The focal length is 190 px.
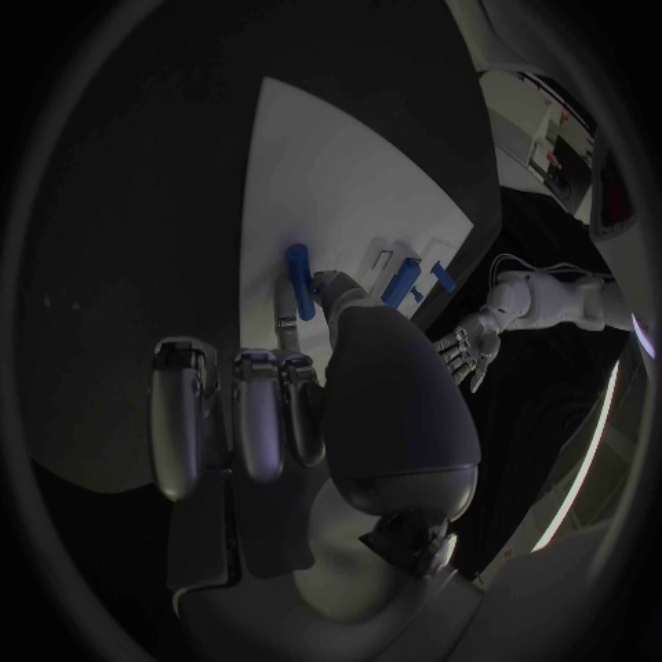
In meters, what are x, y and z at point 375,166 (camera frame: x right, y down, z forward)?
(0.032, -0.087, 0.101)

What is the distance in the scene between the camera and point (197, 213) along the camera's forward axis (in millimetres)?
71

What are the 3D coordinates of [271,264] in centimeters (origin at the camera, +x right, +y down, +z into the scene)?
(-3.6, -3.4, 11.3)

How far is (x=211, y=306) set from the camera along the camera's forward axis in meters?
0.113

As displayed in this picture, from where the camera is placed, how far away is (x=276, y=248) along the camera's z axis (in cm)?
10.8

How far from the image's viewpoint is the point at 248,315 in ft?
0.432

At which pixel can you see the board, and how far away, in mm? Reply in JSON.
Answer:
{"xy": [359, 166], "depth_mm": 96}

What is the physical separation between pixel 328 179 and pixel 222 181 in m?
0.058

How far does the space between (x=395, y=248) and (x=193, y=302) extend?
0.182 meters

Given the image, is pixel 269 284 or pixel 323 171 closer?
pixel 323 171

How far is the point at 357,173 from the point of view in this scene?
0.099 meters

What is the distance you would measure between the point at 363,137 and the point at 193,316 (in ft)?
0.464

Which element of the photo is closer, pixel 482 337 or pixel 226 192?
pixel 226 192

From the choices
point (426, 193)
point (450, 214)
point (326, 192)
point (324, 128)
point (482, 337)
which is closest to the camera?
point (324, 128)

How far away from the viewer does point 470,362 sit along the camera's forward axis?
1.053 feet

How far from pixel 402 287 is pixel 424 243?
0.234 ft

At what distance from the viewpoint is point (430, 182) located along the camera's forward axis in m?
0.138

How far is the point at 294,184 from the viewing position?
86 mm
